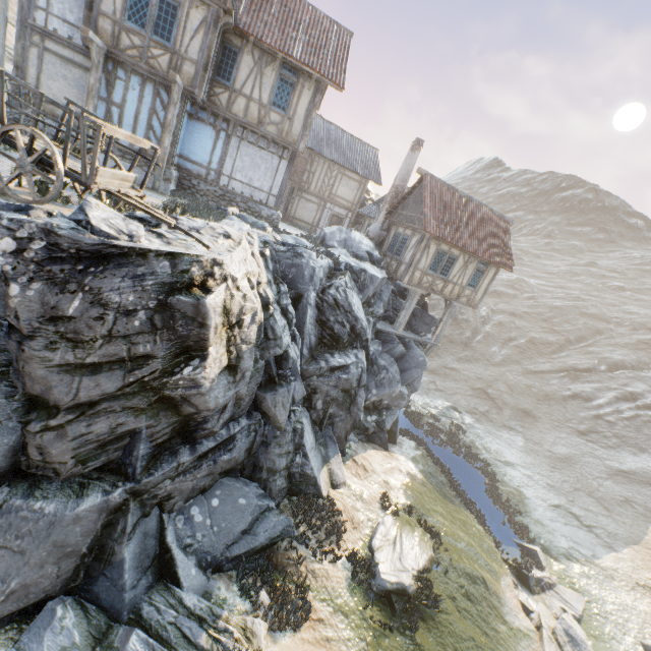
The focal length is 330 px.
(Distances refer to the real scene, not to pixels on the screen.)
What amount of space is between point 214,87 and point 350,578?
18993 millimetres

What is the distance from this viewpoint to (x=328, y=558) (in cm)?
1007

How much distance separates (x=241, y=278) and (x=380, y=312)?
1272 cm

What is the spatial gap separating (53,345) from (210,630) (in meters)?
6.70

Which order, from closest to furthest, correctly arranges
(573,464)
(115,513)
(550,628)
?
(115,513) → (550,628) → (573,464)

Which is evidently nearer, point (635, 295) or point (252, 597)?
point (252, 597)

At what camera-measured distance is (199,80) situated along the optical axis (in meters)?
12.6

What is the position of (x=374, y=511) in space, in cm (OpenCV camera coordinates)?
(194, 731, 1281)

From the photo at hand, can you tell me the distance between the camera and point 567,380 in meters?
33.8

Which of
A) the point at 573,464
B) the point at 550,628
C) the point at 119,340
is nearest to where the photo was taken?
the point at 119,340

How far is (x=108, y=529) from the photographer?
6301mm

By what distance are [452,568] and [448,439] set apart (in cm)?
1297

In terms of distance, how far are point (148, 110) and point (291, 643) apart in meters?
17.8

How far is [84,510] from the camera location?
18.4 feet

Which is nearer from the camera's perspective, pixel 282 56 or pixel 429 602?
pixel 429 602

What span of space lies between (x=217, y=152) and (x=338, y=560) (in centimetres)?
1716

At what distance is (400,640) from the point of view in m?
9.15

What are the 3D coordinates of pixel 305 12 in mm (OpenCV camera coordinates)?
(-903, -14241, 14820)

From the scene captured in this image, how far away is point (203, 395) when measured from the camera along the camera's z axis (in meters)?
6.86

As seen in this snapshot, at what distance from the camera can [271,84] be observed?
14.2m

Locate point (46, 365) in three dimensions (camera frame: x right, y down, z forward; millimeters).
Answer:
(-4008, 577, 4672)

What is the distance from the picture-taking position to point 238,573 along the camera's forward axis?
829 centimetres

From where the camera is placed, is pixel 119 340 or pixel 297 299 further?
pixel 297 299
